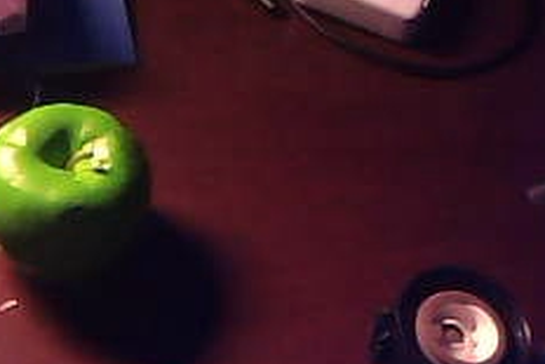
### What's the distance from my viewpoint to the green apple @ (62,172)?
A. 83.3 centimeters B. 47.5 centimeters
B. 47.5 centimeters

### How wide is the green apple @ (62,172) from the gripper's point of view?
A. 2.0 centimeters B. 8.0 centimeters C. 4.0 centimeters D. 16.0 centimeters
B. 8.0 centimeters

